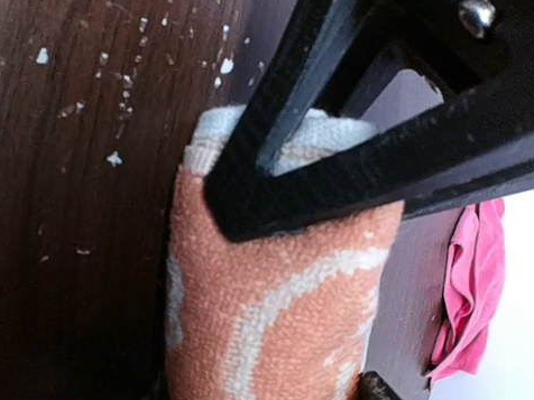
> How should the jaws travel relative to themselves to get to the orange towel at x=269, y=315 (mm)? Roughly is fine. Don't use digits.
Zero millimetres right, then thirty-eight millimetres up, then nine millimetres back
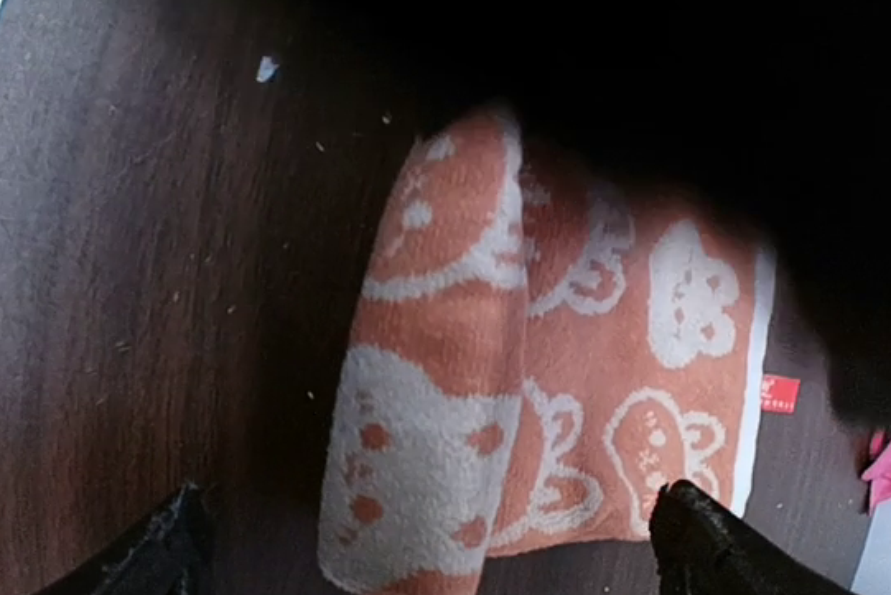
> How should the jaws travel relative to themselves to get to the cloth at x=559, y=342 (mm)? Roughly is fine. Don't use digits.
Thirty-two millimetres right, then three millimetres up, then fifty-three millimetres forward
